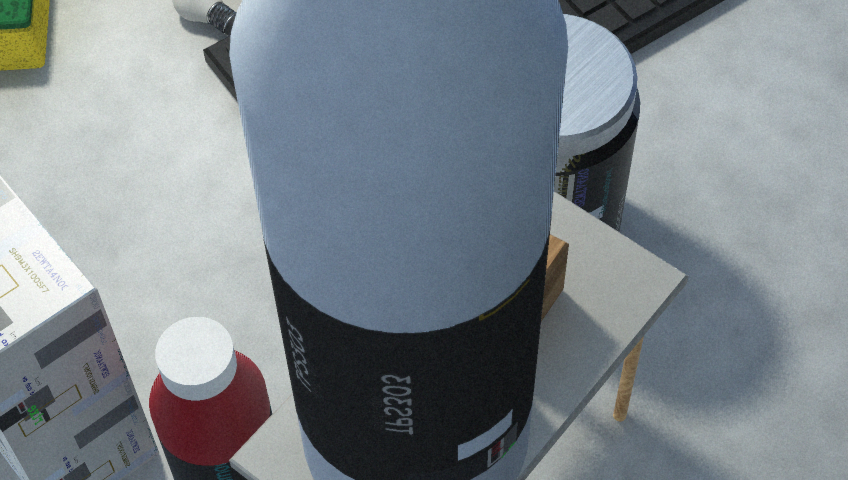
Prompt: What's the distance to the bottle at x=205, y=400 from the camera position (centimetres)? A rough figure will do. Just the number.
Response: 60

Prompt: How far is the bulb at x=207, y=13 located from the bottle at x=205, y=400 (centimetres)? A rough figure will do. Just the number.
Response: 30

Prompt: Say how far the surface at x=200, y=262 is from the surface at x=566, y=8. [centimetres] A rough figure will do. Just the number.
Response: 24

Prompt: Check whether the distance from the camera to the bulb at x=207, y=13 is below 38 centimeters.
Response: No

Prompt: Distance of the surface at x=226, y=14 from the lens (centimetres)? A rough figure will do. Just the number.
Response: 84

Prompt: Along the camera's viewing axis, how much farther is the surface at x=566, y=8 than the surface at x=206, y=409 (centimetres)? A rough figure will do. Just the number.
Response: 23

Prompt: Depth to the surface at x=178, y=354, please. [centimetres] A rough figure will do. Just the number.
Response: 59

Prompt: Need depth of the surface at x=631, y=274 from the camera. [centimetres] A rough figure will do. Just the number.
Response: 63

